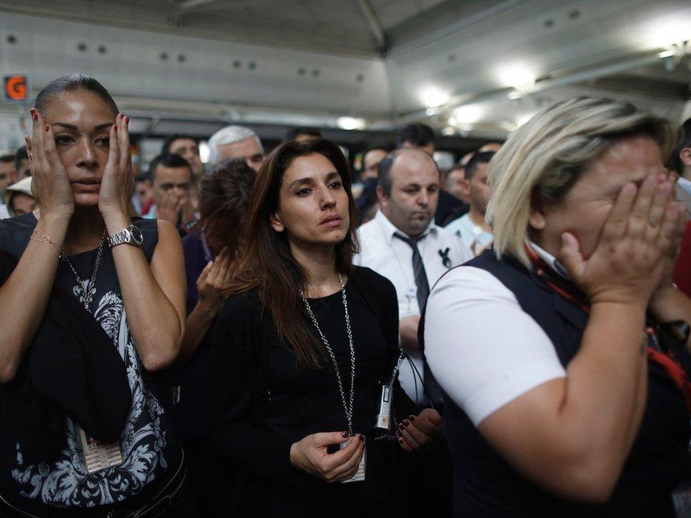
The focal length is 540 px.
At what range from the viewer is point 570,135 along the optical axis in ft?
3.81

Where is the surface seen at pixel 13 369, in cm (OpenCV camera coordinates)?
(-82, 27, 130)

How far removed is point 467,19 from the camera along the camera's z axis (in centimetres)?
1026

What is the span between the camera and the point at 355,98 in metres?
12.5

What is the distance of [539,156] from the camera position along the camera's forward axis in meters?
1.19

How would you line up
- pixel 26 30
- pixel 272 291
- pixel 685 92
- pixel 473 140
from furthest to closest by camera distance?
pixel 473 140 > pixel 26 30 > pixel 685 92 > pixel 272 291

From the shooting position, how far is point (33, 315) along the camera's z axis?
1312 millimetres

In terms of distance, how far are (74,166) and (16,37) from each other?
357 inches

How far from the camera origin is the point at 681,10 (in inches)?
312

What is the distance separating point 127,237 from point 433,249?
217 centimetres

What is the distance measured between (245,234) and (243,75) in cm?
976

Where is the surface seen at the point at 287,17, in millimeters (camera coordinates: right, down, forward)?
(-1164, -4825, 10672)

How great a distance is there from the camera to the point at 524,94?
35.9 ft

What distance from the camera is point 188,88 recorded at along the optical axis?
10.6 metres

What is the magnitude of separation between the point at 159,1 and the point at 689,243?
9.81 m

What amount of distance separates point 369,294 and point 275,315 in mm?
425

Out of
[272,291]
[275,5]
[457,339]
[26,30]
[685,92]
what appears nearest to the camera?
[457,339]

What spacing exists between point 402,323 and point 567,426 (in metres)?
1.80

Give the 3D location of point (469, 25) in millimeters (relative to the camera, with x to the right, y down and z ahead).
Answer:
(2369, -4480, 10390)

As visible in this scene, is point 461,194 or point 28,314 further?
point 461,194

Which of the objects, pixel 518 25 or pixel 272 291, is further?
pixel 518 25

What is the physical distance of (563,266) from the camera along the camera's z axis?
1.18 metres

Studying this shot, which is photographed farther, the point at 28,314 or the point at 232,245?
the point at 232,245
